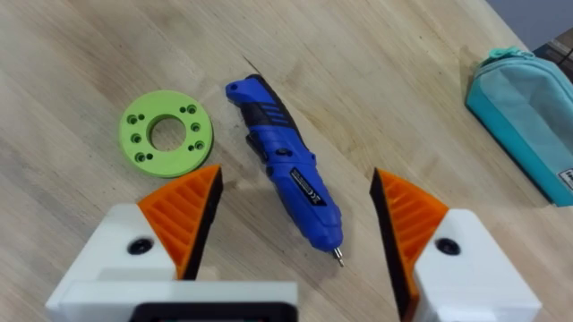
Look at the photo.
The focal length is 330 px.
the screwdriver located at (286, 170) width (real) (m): 0.052
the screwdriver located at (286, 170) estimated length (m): 0.218
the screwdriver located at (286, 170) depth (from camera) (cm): 32.3
